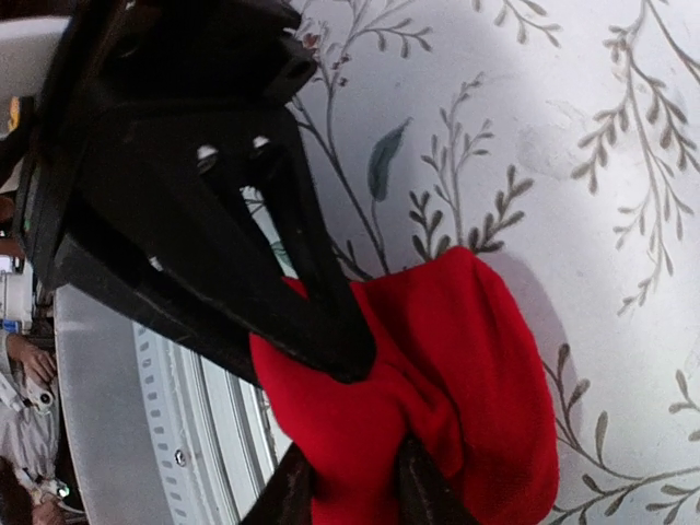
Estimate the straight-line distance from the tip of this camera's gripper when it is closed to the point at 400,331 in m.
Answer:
0.035

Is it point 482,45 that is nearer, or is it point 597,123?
point 597,123

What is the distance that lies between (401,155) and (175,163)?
0.073 metres

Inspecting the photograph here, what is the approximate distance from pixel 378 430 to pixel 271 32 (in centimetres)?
10.2

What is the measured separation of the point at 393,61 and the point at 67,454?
0.986 metres

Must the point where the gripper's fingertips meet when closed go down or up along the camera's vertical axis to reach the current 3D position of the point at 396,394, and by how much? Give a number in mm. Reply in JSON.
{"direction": "up", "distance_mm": 20}

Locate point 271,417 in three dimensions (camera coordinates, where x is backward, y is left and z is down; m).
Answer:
(-0.138, 0.032, 0.063)

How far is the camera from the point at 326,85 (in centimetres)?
13.7

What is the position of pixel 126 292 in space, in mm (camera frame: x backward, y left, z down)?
(-77, 54, 8)

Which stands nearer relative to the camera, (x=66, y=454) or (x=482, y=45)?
(x=482, y=45)

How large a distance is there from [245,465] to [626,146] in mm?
184

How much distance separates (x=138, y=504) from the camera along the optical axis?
0.746 feet

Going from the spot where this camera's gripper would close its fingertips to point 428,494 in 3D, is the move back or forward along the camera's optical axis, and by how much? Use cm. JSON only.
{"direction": "back", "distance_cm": 2.9}

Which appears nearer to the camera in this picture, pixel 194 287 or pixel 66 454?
pixel 194 287

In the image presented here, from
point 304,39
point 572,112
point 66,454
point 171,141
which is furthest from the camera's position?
point 66,454

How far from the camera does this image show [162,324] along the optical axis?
0.270ft

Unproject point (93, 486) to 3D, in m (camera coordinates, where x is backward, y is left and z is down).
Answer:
(-0.332, 0.327, 0.286)

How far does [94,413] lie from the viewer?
0.301 meters

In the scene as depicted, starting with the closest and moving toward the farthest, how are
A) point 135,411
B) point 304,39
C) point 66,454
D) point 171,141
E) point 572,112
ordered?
point 171,141 < point 572,112 < point 304,39 < point 135,411 < point 66,454

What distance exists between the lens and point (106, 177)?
59mm

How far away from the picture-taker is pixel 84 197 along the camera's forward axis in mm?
62

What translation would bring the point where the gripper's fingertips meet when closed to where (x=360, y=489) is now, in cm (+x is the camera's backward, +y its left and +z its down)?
(1.9, -0.1, 0.0)

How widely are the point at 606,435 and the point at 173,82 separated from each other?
13.1 cm

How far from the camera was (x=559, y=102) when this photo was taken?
3.32 inches

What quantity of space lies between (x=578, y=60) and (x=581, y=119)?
0.75 inches

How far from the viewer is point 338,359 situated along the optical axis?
84 millimetres

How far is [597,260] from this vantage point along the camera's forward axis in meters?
0.077
